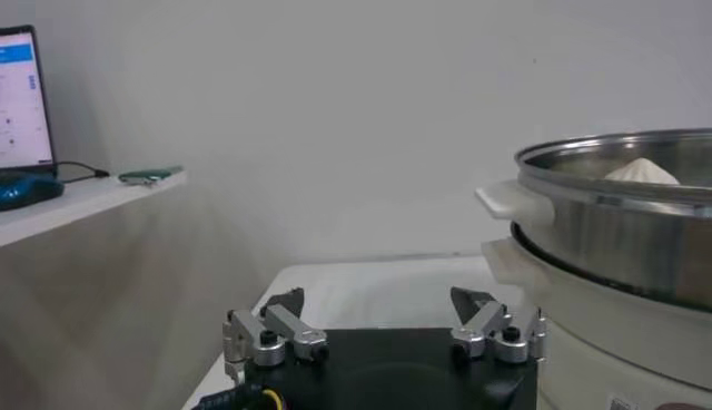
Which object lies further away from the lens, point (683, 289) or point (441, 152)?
point (441, 152)

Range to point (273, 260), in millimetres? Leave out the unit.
730

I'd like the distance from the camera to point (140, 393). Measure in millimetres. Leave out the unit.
875

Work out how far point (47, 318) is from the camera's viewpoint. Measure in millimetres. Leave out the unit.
842

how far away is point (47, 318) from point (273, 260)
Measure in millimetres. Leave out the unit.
586

